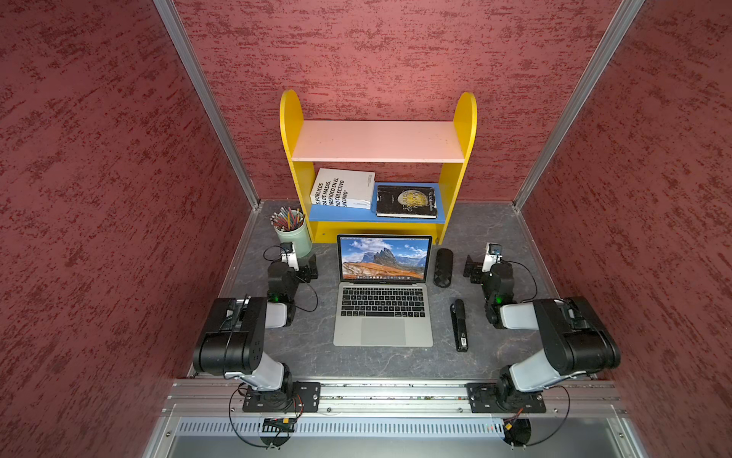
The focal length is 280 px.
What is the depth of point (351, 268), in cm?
93.3
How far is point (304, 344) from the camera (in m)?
0.85
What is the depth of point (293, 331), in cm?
87.3
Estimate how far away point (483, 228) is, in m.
1.14
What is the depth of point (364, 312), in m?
0.90
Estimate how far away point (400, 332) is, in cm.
86.4
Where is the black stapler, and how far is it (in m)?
(461, 342), 0.821 m
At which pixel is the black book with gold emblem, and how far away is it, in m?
(406, 202), 1.009 m
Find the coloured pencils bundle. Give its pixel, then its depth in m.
(287, 219), 0.967 m
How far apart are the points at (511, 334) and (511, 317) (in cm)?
26.3
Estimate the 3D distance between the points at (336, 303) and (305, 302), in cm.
10.9
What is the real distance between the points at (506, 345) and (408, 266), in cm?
38.2
